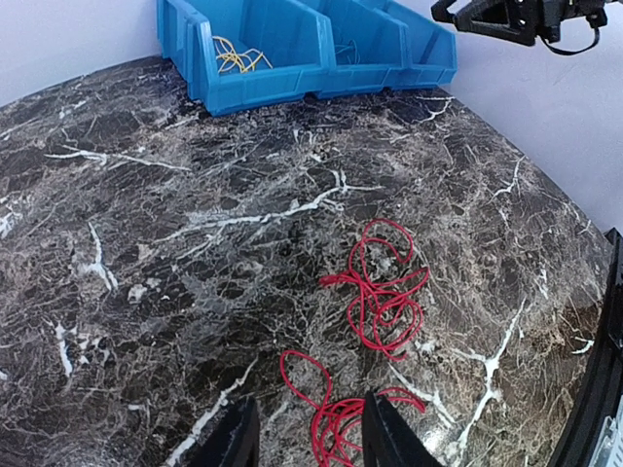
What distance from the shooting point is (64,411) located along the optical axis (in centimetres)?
15.6

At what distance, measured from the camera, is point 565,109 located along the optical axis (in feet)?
1.475

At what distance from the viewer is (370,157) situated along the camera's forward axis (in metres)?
0.369

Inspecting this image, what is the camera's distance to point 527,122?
1.711 feet

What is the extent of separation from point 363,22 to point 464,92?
0.934ft

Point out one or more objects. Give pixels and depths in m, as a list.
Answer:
- counter [147,244]: 0.244 m
- blue bins [264,88]: 0.341 m

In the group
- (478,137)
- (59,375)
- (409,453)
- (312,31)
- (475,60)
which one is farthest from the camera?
(475,60)

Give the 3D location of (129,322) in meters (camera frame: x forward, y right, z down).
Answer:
(0.205, -0.120, 0.061)

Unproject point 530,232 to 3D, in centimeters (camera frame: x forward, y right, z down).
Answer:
(36.1, 29.0, -0.4)

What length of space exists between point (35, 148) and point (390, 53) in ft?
1.596

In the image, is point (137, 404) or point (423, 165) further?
point (423, 165)

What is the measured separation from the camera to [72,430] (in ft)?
0.493

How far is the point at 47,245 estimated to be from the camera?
220mm

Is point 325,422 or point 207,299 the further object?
point 207,299

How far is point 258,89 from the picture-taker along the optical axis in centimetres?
33.6

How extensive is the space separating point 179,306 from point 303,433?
0.120 m

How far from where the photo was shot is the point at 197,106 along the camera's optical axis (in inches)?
14.32

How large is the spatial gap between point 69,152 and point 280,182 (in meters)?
0.228
